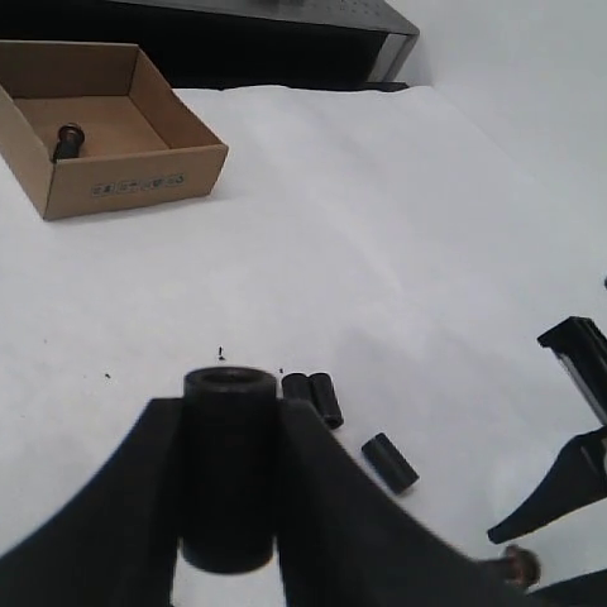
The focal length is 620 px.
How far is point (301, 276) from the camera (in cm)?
48.9
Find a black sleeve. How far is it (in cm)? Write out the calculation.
Position in the image: (228, 431)
Edges: (230, 366), (230, 574)
Size in the image = 574 − 366 = 208 px
True size ≈ 3.5 cm
Distance = focal length × true size ÷ size in the image = 620 × 3.5 ÷ 208 = 10.4 cm
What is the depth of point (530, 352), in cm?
52.4
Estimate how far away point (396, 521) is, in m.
0.077
